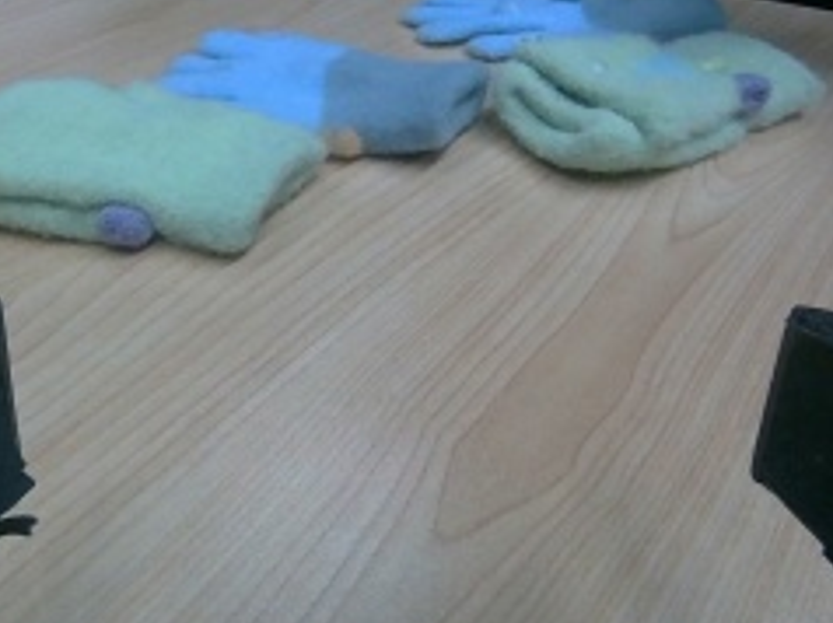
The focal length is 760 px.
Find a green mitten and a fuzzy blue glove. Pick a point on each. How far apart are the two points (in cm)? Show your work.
Green mitten: at (82, 159), depth: about 22.7 cm
Fuzzy blue glove: at (491, 15), depth: about 34.6 cm
Gap in the image plane: about 17.4 cm
Depth gap = 34.6 - 22.7 = 11.9 cm
Straight-line distance = sqrt(gap in the image plane^2 + depth gap^2) = sqrt(17.4^2 + 11.9^2) = 21.1 cm
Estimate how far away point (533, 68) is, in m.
0.262
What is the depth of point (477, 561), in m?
0.142
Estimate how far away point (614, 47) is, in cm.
26.6
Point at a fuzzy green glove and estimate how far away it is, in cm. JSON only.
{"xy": [617, 103], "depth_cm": 24.3}
